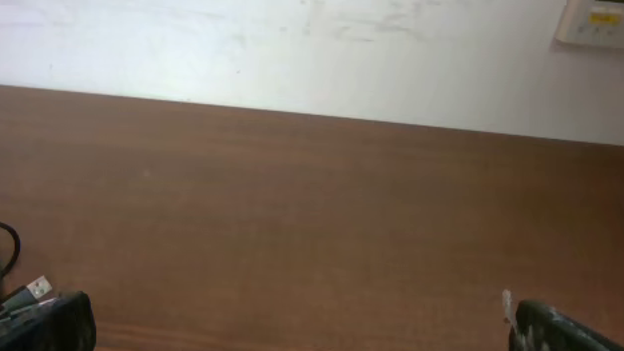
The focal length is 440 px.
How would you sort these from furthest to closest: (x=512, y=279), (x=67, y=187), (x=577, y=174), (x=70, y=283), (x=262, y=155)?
1. (x=577, y=174)
2. (x=262, y=155)
3. (x=67, y=187)
4. (x=512, y=279)
5. (x=70, y=283)

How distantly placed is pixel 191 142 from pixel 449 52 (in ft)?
1.19

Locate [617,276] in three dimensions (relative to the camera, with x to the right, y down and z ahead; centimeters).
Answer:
(27.3, 9.0, 39.1)

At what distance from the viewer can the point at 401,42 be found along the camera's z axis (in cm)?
57.8

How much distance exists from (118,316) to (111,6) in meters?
0.43

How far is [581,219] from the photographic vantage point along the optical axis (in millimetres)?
465

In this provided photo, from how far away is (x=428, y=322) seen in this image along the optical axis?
1.057 ft

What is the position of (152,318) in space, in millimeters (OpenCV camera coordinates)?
(-109, 98, 298)

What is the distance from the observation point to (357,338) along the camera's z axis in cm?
30.2

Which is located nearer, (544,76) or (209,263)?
(209,263)

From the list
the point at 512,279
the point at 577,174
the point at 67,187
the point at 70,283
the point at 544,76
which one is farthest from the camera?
the point at 544,76

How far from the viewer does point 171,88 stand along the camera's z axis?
616 mm

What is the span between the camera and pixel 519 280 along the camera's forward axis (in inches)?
14.61

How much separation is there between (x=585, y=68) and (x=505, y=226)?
0.31 metres

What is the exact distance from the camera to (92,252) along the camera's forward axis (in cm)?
34.4

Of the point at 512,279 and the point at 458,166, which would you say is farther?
the point at 458,166

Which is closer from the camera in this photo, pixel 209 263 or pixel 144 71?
pixel 209 263

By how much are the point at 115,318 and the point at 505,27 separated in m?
0.56

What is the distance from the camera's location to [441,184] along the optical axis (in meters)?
0.50

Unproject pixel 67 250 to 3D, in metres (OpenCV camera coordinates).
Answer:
(-0.195, 0.060, 0.344)

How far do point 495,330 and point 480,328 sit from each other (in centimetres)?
1.1

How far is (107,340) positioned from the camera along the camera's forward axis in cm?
27.9

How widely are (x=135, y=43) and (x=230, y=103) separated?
151 mm
